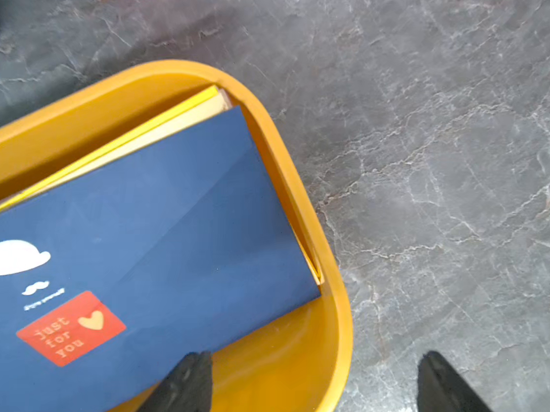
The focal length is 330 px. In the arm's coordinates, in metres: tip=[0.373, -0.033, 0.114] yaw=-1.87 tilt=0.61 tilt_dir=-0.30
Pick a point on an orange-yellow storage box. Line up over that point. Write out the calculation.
Orange-yellow storage box: at (335, 286)
Spot straight below the gripper: (315, 303)
Offset right in the picture ≈ 0.008 m
Offset up in the picture ≈ 0.016 m
Picture right, in the arm's axes = (cos(yaw), sin(yaw)) = (cos(-1.87), sin(-1.87)) = (-0.295, -0.956)
Picture up, in the arm's axes = (-sin(yaw), cos(yaw)) = (0.956, -0.295)
Move = offset right · picture right + offset up · picture up = 0.008 · (-0.295, -0.956) + 0.016 · (0.956, -0.295) = (0.013, -0.012) m
New position = tip + move = (0.373, -0.033) + (0.013, -0.012) = (0.386, -0.045) m
Distance to move = √(0.013² + (-0.012)²) = 0.018 m
Already lined up (within 0.02 m)? 0.018 < 0.02, so yes
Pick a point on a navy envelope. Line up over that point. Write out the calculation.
Navy envelope: at (137, 226)
Spot straight below the gripper: (315, 303)
Offset right in the picture ≈ -0.078 m
Offset up in the picture ≈ 0.039 m
Picture right, in the arm's axes = (cos(yaw), sin(yaw)) = (cos(-1.87), sin(-1.87)) = (-0.295, -0.956)
Picture up, in the arm's axes = (-sin(yaw), cos(yaw)) = (0.956, -0.295)
Move = offset right · picture right + offset up · picture up = -0.078 · (-0.295, -0.956) + 0.039 · (0.956, -0.295) = (0.060, 0.063) m
New position = tip + move = (0.373, -0.033) + (0.060, 0.063) = (0.433, 0.030) m
Distance to move = √(0.060² + 0.063²) = 0.087 m
Already lined up (within 0.02 m)? 0.087 ≥ 0.02, so no
